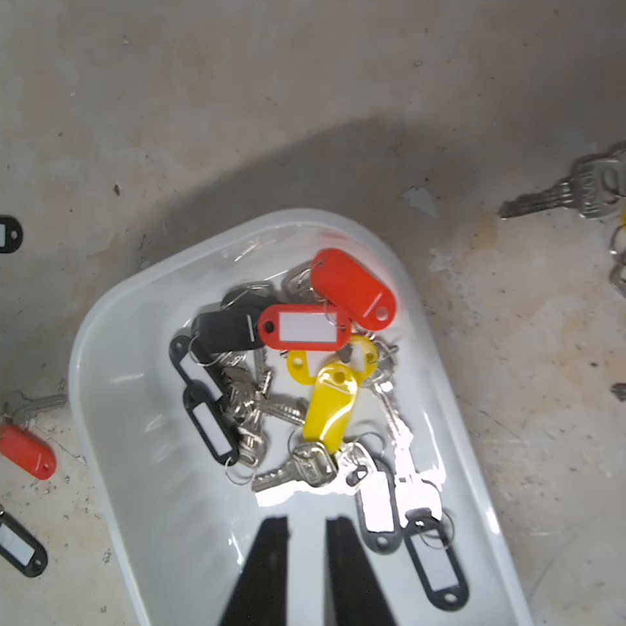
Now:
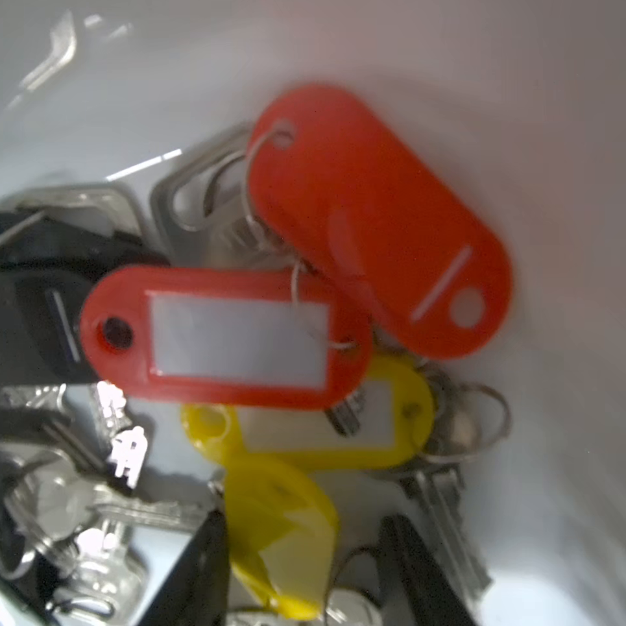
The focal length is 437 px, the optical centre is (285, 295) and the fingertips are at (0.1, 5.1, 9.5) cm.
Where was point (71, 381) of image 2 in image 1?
[249, 349]
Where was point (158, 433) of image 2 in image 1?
[276, 374]
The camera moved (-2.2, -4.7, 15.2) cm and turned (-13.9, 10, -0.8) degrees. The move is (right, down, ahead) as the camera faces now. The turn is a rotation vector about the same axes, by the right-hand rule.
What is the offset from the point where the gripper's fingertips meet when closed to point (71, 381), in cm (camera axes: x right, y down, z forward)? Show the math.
Match in image 1: (249, 349)
Lens distortion: small
With the camera's turn undone = (249, 349) rotated by (13.9, -10, 0.8) degrees = (170, 241)
Shift in y = 241 - 381 = -140 px
Pixels from centre = 241 - 295 = -54 px
Depth = (focal length · move down - pixels from centre · move ahead) / shift = (437 · (-4.7) - (-54) · 15.2) / (-140) = (-2053.9 - (-820.8)) / (-140) = -1233.1 / (-140) = 8.8 cm
Right of the camera = (x - centre x) · depth / focal length = (71 - 285) · 8.8 / 437 = -4.3 cm
Down from the camera = (y - centre y) · depth / focal length = (381 - 295) · 8.8 / 437 = 1.7 cm
Offset = (right, down, depth) - fingertips = (-4.3, 1.7, 8.8) - (0.1, 5.1, 9.5) = (-4.4, -3.4, -0.7) cm
Is that point where the fingertips would close? no
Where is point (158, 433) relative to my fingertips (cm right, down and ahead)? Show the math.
Match in image 1: (276, 374)
Lens distortion: small
With the camera's turn undone = (276, 374) rotated by (13.9, -10, 0.8) degrees = (199, 267)
Shift in y = 267 - 433 = -166 px
Pixels from centre = 267 - 295 = -28 px
Depth = (focal length · move down - pixels from centre · move ahead) / shift = (437 · (-4.7) - (-28) · 15.2) / (-166) = (-2053.9 - (-425.6)) / (-166) = -1628.3 / (-166) = 9.8 cm
Right of the camera ≈ -2.9 cm
Down from the camera ≈ 2.9 cm
Offset = (right, down, depth) - fingertips = (-2.9, 2.9, 9.8) - (0.1, 5.1, 9.5) = (-3.0, -2.2, 0.3) cm
Is that point where the fingertips would close? no
